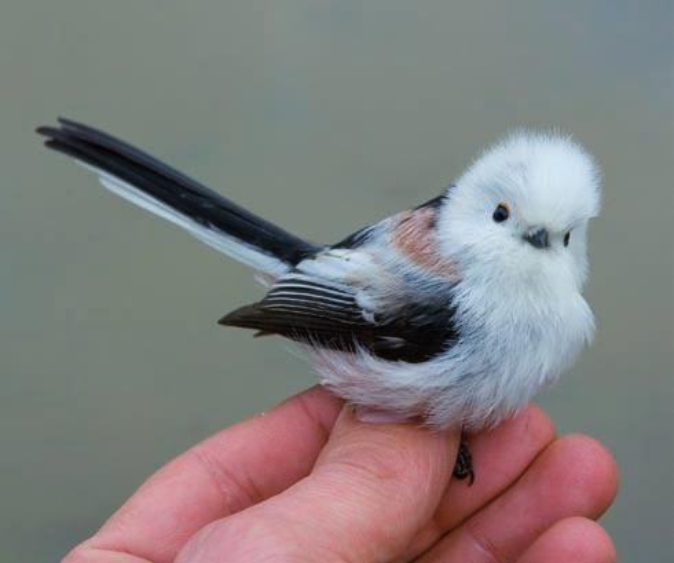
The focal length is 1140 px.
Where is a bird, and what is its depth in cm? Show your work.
Location: (409, 275)
Opposite edges: (46, 143), (590, 313)
Span in pixels = √((590 - 46)² + (313 - 143)²) = 570 px
True span ≈ 11.8 cm
Depth = focal length · true span / span in pixels = 1140 · 11.8 / 570 = 23.6 cm
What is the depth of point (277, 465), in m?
0.269
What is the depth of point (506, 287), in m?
0.228
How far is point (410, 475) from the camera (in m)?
0.227
